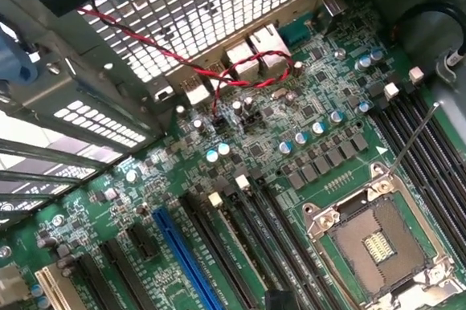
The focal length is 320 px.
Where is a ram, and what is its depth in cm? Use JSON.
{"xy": [248, 250], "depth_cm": 21.7}
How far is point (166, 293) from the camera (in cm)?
21.6
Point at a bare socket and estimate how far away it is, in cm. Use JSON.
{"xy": [378, 247], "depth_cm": 21.9}
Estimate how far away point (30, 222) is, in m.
0.22
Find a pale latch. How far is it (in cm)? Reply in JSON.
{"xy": [214, 199], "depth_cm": 20.1}
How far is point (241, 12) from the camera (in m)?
0.17
